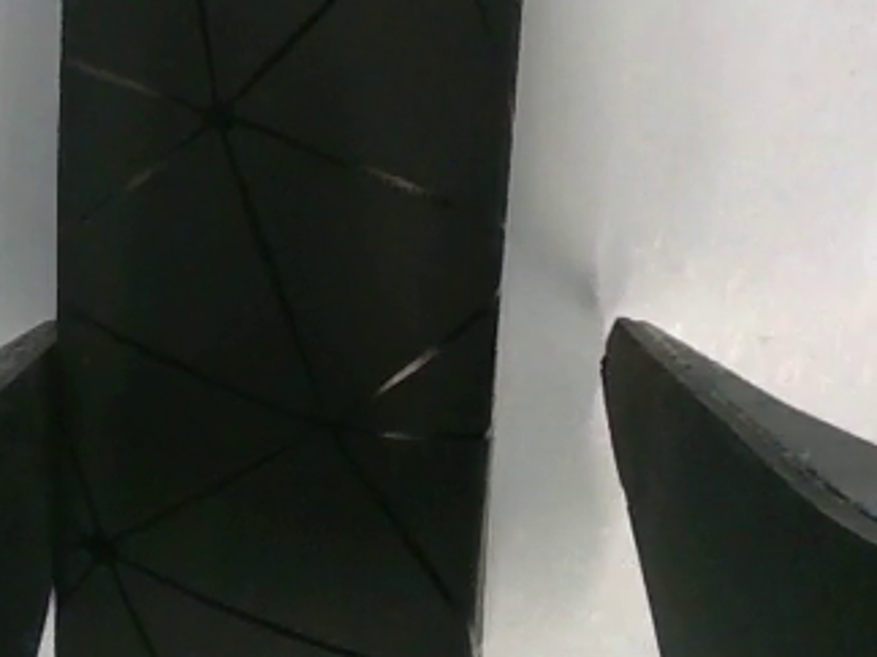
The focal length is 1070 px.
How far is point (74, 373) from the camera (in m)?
0.127
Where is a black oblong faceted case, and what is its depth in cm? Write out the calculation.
Location: (294, 9)
Opposite edges: (64, 202), (500, 223)
Apparent size = √((500 - 64)² + (223 - 202)²) = 437 px
Actual size ≈ 5.1 cm
Depth = focal length × actual size / apparent size = 1070 × 5.1 / 437 = 12.5 cm
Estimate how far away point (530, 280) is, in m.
0.156
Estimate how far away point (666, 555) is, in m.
0.122
